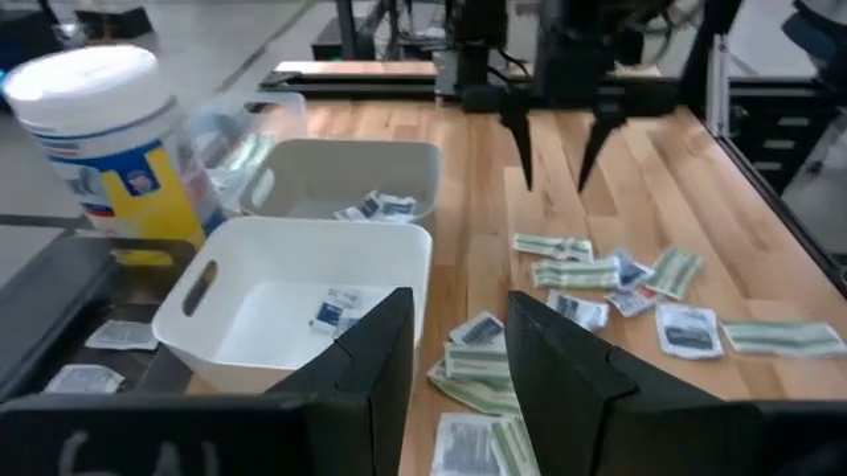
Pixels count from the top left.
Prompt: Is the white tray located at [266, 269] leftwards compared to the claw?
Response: yep

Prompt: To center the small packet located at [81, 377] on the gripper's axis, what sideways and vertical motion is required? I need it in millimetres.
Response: left by 296 and down by 170

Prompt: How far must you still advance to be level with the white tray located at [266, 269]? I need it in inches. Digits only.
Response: 11

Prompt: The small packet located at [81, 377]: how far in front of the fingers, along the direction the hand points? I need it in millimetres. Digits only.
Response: 194

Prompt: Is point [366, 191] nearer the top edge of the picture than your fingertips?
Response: yep

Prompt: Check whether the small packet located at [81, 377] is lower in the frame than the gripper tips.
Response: yep

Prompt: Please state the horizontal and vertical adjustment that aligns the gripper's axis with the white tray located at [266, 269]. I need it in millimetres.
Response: left by 168 and down by 113

